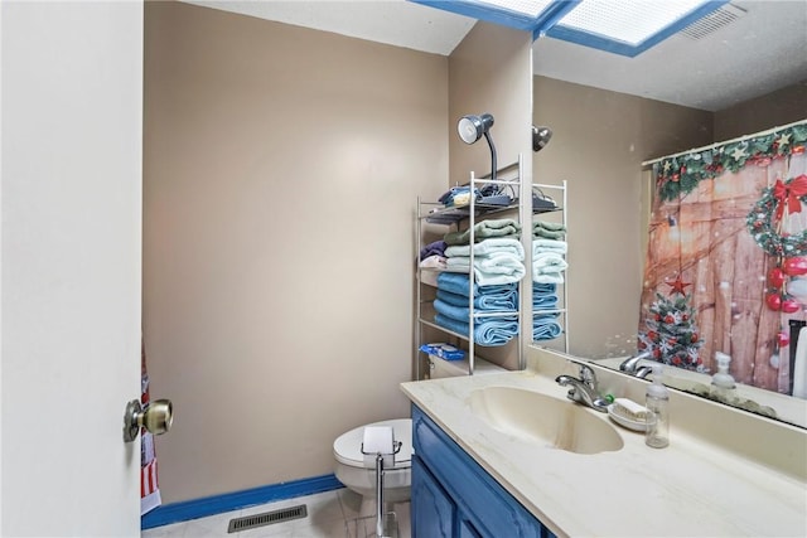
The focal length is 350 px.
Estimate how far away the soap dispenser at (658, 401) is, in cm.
85.0
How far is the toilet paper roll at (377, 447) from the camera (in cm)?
130.0
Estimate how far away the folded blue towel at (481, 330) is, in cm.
138.1
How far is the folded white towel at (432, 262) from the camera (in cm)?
163.5
